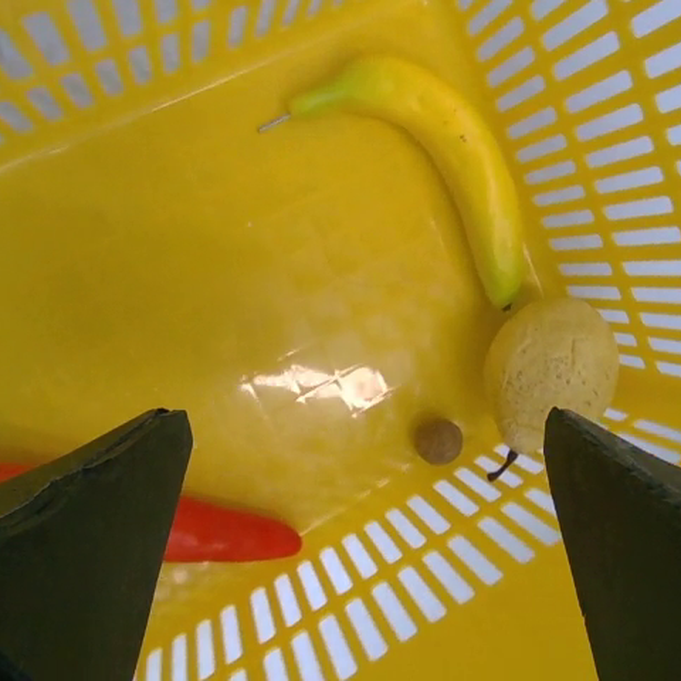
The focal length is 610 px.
**Question:** If the red chili @ (220, 532) is handed over to where the yellow banana sits, which way does it travel in the image, right or left?
A. right
B. left
**Answer:** A

**Question:** In this photo, which way should my eyes move to go from the red chili @ (220, 532) to the pale yellow pear-like fruit @ (549, 366), left or right?
A. left
B. right
**Answer:** B

**Question:** If the photo were rotated 180 degrees, which side would the yellow banana end up on, left or right?
A. left
B. right
**Answer:** A

